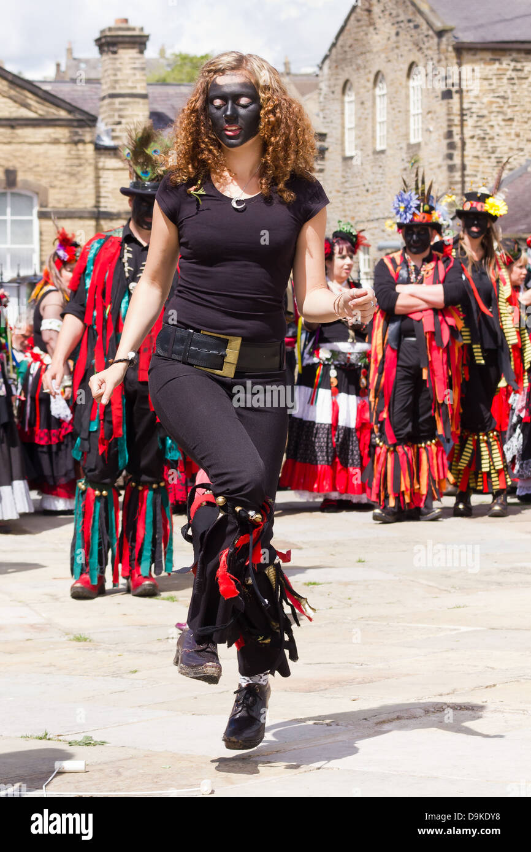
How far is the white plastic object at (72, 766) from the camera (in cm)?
370.5
